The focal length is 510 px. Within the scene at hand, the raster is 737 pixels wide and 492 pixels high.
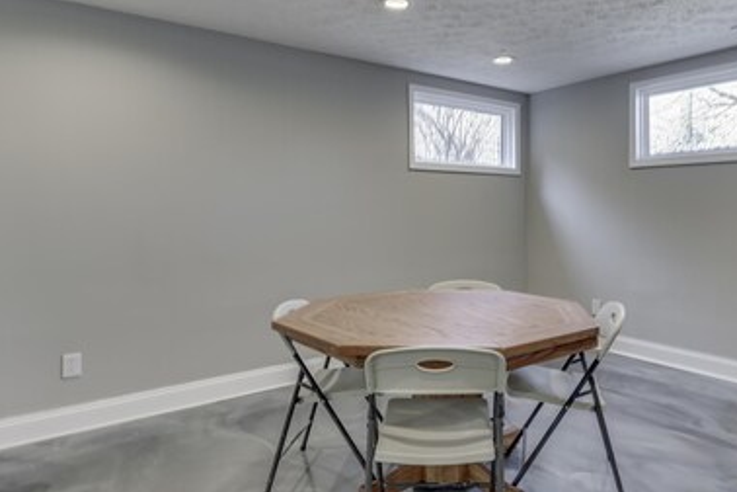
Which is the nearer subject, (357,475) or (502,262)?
(357,475)

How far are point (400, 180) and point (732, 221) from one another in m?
2.48

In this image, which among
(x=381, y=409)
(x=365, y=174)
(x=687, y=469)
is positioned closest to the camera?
(x=687, y=469)

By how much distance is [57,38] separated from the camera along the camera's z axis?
10.1 ft

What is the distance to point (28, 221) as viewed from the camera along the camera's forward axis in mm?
3082

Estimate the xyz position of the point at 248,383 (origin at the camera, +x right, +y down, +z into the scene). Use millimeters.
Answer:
(-739, 896, 3636)

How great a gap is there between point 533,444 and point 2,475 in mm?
2464

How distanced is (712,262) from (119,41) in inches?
160

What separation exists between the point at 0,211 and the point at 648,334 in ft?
13.8

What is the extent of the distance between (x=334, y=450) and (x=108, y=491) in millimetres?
955

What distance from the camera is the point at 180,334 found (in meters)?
3.46

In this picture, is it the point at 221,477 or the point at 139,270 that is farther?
the point at 139,270

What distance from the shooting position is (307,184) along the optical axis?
3.79 meters

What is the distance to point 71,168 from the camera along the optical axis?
3.15 metres

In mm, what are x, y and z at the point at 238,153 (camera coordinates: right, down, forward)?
(-804, -614, 3571)

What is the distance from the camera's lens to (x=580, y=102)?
166 inches

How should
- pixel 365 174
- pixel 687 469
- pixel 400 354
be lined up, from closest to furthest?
pixel 400 354 < pixel 687 469 < pixel 365 174

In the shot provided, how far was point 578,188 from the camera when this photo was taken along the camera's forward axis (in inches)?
168

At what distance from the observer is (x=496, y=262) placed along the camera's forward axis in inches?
183

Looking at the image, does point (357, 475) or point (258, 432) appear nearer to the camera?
point (357, 475)

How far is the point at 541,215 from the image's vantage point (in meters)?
4.65

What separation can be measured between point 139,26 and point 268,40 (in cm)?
72

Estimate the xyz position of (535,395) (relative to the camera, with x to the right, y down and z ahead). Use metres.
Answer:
(0.70, 0.62, 2.07)
